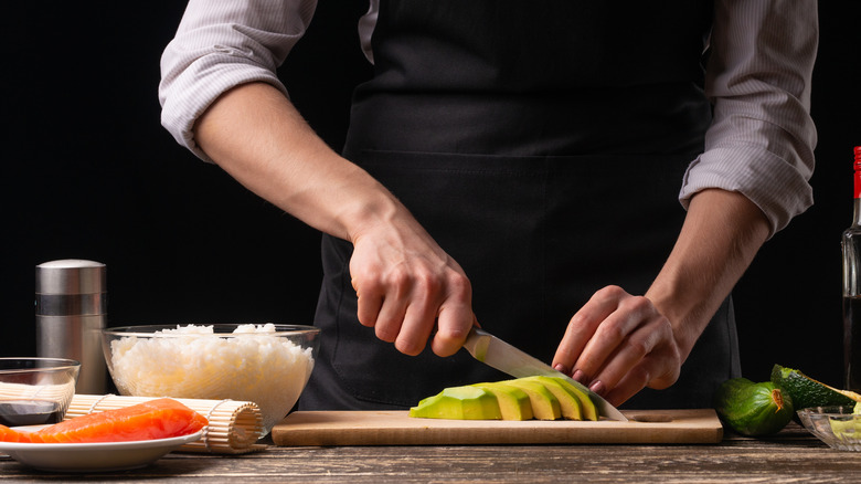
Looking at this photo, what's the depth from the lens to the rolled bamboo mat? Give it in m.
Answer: 1.25
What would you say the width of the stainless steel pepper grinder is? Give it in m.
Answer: 0.07
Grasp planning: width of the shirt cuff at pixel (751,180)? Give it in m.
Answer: 0.14
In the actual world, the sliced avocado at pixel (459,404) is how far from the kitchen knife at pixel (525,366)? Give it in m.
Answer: 0.10
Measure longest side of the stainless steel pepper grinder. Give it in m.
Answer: 0.14
